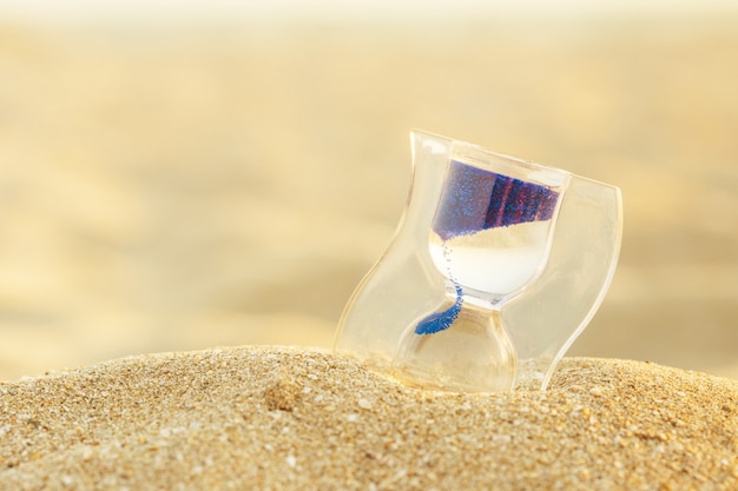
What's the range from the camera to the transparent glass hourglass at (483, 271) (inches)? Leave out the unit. 15.0
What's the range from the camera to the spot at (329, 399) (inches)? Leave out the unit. 14.0
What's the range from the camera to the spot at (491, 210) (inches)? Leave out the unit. 14.8
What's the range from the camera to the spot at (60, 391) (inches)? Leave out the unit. 15.3
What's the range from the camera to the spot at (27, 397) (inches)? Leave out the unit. 15.3
